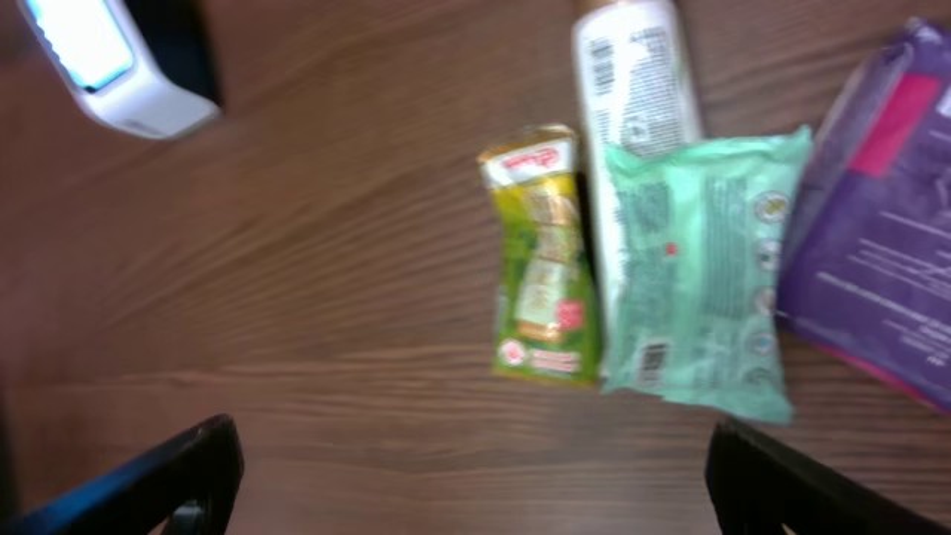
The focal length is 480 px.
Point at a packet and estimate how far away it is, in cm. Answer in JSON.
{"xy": [705, 198], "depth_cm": 20.5}
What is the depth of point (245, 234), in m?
0.399
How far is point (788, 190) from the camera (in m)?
0.190
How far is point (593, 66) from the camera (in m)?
0.228
